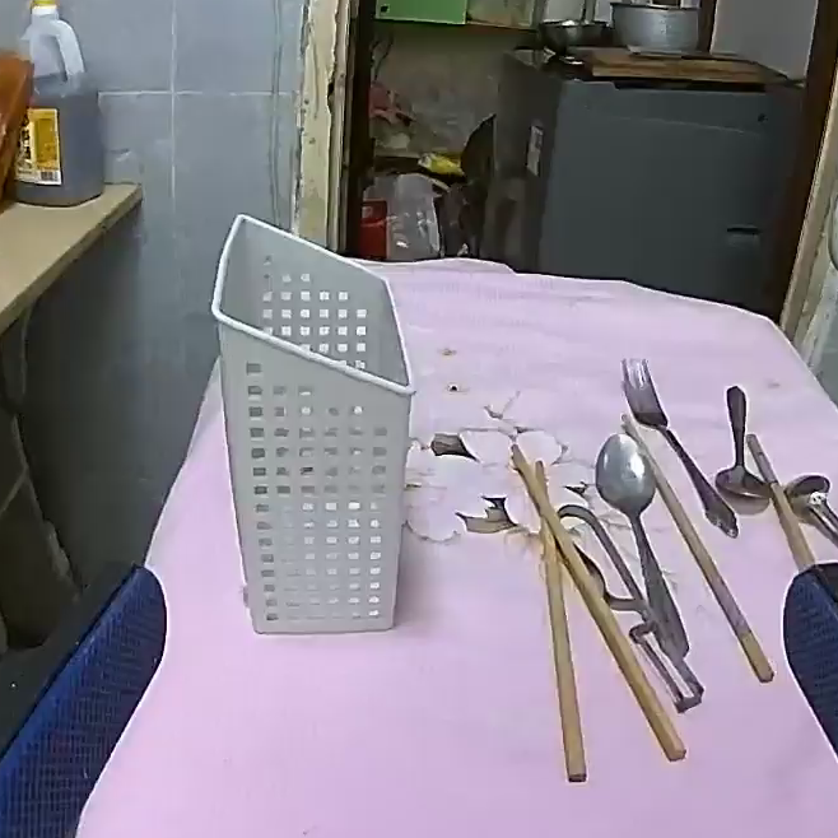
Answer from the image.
<question>Would someone who claims the long chopstick at (753, 651) lies left of the image centre be mistaken?
A) no
B) yes</question>
<answer>B</answer>
<question>If the rule is 'grab the fork at (639, 391) unless it is farther from the camera than the long chopstick at (753, 651)', should the fork at (639, 391) be grabbed?
A) yes
B) no</question>
<answer>B</answer>
